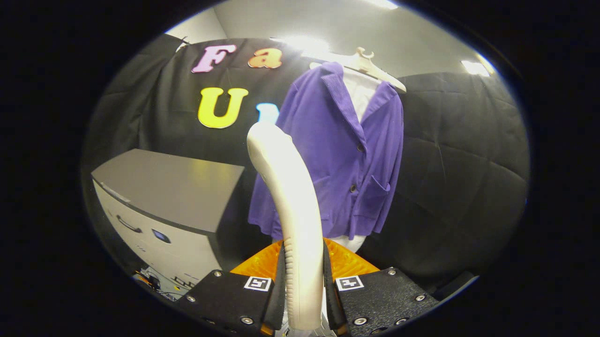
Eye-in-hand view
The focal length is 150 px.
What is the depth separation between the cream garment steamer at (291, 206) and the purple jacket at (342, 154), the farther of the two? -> 232 millimeters
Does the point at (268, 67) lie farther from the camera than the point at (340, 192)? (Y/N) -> Y
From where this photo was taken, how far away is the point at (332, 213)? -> 360 millimeters
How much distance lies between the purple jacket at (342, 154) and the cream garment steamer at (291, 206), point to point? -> 265 millimeters
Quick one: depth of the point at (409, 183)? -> 696 millimeters
